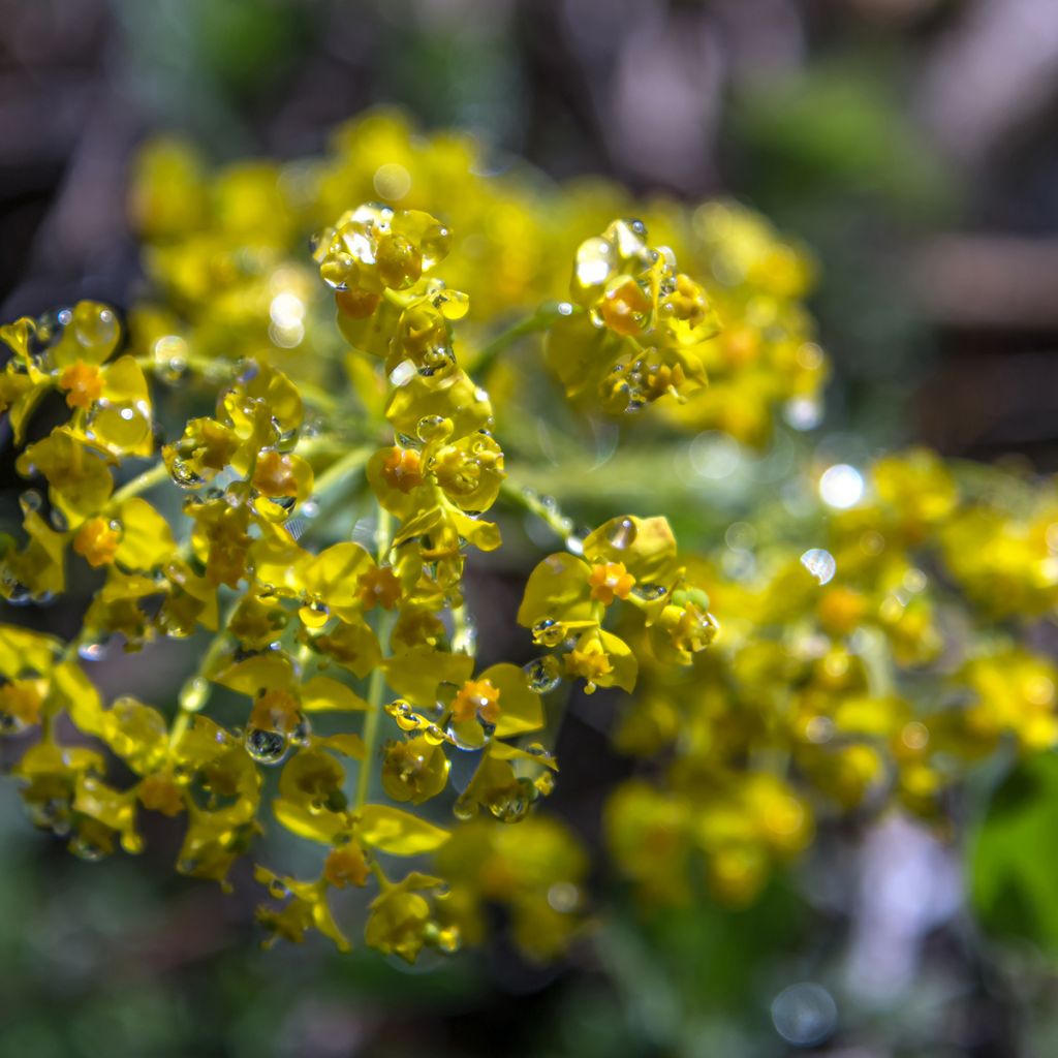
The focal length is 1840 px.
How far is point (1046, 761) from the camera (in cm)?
15.3
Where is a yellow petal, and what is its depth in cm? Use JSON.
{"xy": [331, 696], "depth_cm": 11.2}
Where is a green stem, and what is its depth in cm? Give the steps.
Position in the image: (376, 674)
Opposite edges: (359, 809), (386, 511)
Size in the image = √((386 − 359)² + (809 − 511)²) = 299 px
Real size ≈ 1.9 cm
Distance = focal length × real size / size in the image = 1840 × 1.9 / 299 = 11.7 cm
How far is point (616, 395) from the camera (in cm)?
11.8
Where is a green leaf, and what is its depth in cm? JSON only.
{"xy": [399, 832], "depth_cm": 11.5}
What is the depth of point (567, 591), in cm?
11.5
